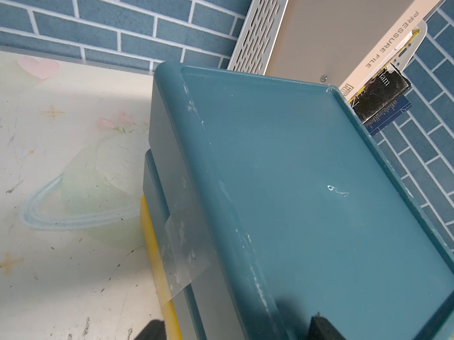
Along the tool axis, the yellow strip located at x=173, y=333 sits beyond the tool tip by 0.09 meters.
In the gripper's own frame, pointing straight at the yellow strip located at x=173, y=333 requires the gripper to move down.
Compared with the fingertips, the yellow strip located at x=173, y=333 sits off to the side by 0.07 meters left.
